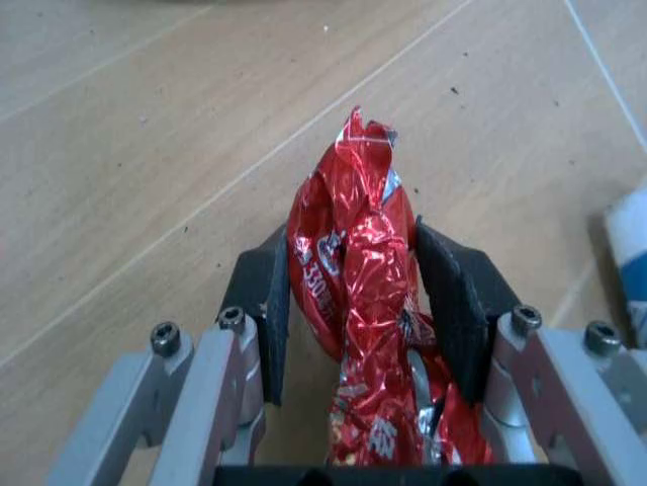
Find out if pixel (96, 258) is farther than 40cm from the camera
No.
Not the pixel distance, the real one: how far is pixel (96, 258) from pixel (465, 248)?
17.3cm.
Along the camera's depth axis, how much farther is pixel (505, 216) than pixel (546, 340)?
9.4cm.
Distance of pixel (271, 126) from camera < 10cm?
No.
Please tell me whether pixel (54, 255) or pixel (465, 248) is farther from the camera.
Pixel (54, 255).
Checking: how far is pixel (282, 217) from my camera right now?
17.2cm.
